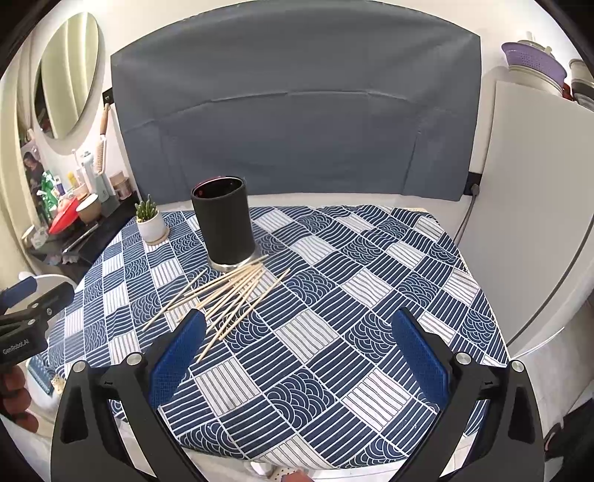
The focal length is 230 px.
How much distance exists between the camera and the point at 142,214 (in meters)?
0.501

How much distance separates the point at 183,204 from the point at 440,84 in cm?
93.0

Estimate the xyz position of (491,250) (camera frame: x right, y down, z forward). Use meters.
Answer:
(0.661, 0.012, 0.561)

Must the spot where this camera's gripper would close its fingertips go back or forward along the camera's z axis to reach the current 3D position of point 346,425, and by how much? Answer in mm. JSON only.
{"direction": "forward", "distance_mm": 94}

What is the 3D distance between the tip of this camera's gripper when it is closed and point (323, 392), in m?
0.216

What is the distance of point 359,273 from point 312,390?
0.244 m

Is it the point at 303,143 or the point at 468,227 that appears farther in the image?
the point at 468,227

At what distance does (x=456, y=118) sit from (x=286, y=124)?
52.7cm

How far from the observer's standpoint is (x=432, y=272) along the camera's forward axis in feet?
1.399

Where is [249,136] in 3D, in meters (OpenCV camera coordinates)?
(-0.133, -0.312, 0.588)

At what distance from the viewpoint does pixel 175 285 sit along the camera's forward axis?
1.399 feet

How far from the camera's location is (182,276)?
1.468 feet

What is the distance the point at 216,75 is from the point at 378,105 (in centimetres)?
45.3

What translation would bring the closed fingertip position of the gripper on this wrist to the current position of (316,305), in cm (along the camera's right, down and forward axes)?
(3.4, 6.5, 25.7)

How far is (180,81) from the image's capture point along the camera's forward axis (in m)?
0.466

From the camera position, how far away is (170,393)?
66mm

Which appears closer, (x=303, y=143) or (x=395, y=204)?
(x=303, y=143)

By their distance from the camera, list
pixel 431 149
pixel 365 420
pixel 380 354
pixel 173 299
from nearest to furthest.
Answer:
pixel 365 420, pixel 380 354, pixel 173 299, pixel 431 149

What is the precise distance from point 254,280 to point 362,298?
206mm

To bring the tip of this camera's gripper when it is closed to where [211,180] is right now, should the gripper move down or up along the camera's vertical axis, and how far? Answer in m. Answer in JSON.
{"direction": "up", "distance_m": 0.173}

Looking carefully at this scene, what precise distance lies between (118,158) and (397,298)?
3.193 ft

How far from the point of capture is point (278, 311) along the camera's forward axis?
0.379m

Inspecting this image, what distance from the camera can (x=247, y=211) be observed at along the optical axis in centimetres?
42.2

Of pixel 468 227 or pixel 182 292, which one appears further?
pixel 468 227

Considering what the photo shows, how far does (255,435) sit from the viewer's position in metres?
0.216

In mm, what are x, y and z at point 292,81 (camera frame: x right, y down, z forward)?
(-9, -433, 482)

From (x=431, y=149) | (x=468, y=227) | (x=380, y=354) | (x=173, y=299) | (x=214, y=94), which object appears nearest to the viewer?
(x=380, y=354)
